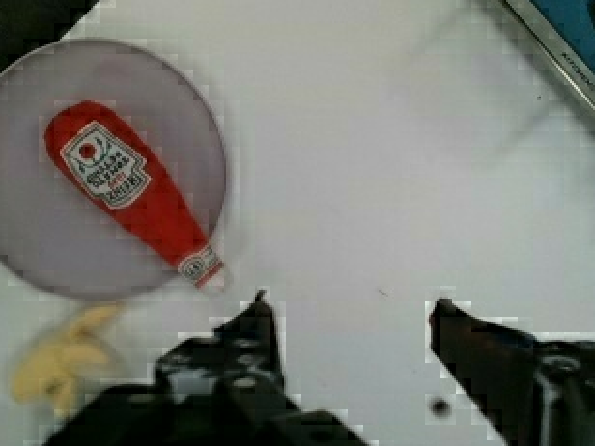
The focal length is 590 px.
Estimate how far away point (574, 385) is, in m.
0.12
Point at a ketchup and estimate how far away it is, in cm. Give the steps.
Location: (130, 190)
Opposite edges: (59, 113), (221, 275)
Apparent span = sqrt((221 - 59)^2 + (275 - 113)^2) = 229 px
Actual span ≈ 19.8 cm
Depth = focal length * actual span / apparent span = 590 * 19.8 / 229 = 51.0 cm
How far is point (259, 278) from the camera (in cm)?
55.8
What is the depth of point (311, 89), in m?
0.56
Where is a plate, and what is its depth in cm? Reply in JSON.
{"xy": [16, 219], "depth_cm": 54.1}
